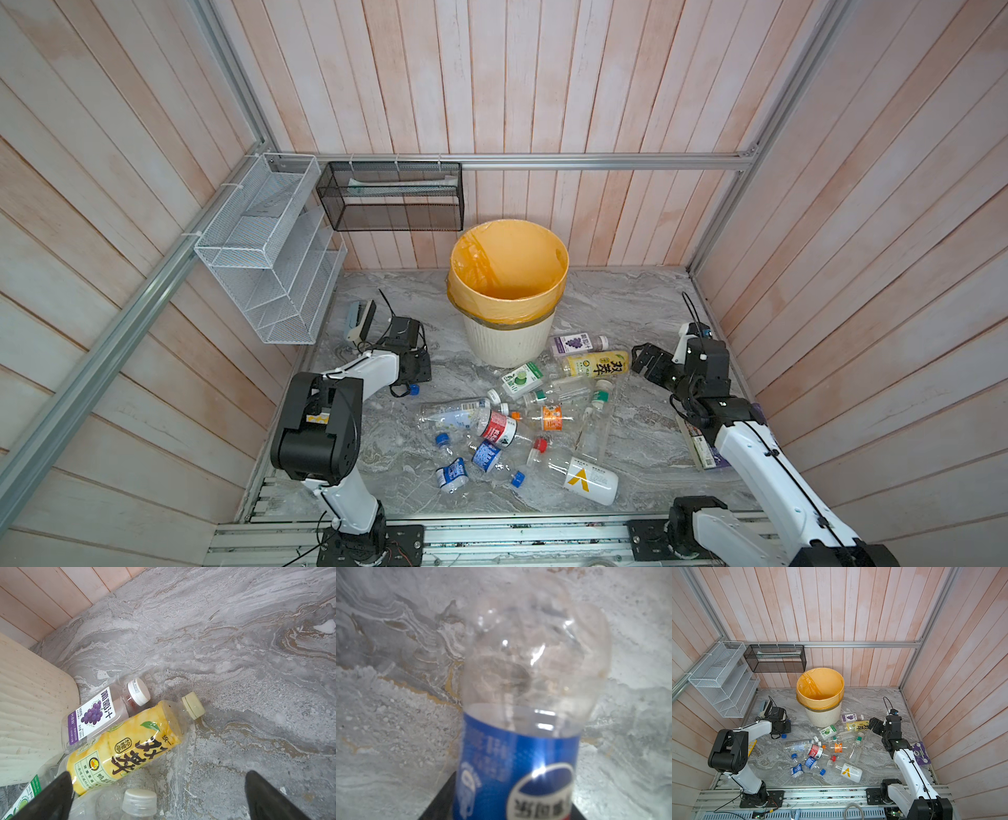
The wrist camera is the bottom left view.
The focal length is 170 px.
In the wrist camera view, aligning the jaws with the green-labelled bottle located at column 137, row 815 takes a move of 2.0 centimetres to the left and 12.4 centimetres down.
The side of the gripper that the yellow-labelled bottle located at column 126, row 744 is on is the left.
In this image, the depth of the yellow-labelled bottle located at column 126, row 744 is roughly 21.2 centimetres.
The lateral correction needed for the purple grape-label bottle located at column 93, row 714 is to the left.
